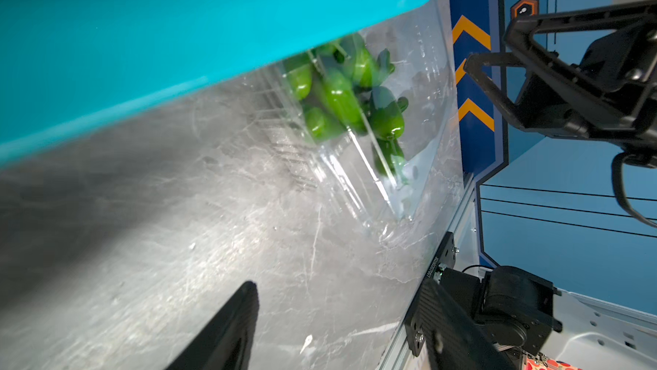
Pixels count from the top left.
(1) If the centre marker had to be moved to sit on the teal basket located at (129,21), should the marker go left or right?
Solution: left
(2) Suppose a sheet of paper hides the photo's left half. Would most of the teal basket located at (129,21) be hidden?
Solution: yes
